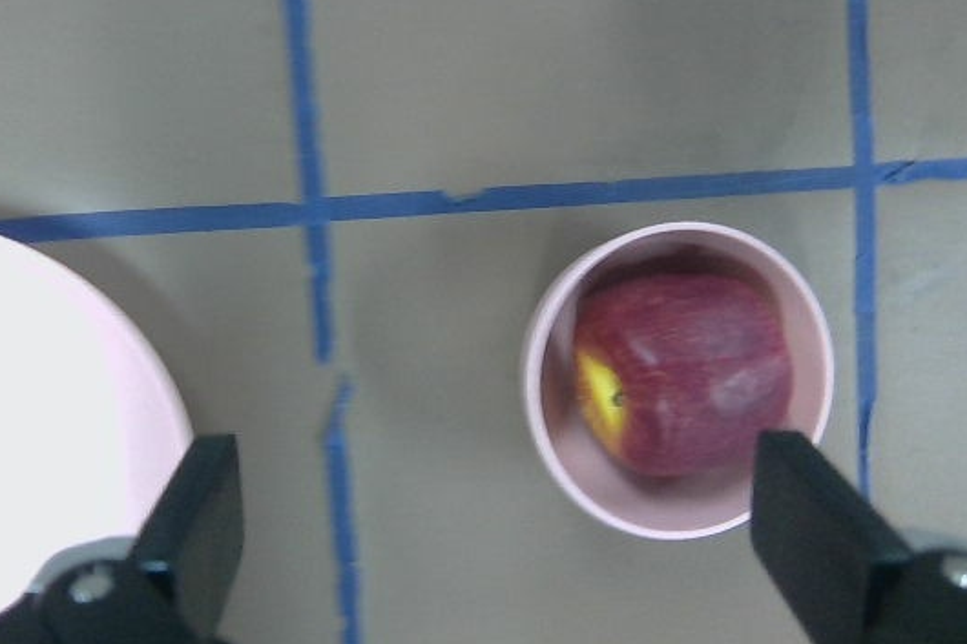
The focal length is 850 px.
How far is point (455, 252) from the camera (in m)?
0.35
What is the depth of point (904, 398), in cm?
39.3
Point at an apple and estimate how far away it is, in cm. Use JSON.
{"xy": [683, 362], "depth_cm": 30.1}
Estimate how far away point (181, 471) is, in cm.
13.1
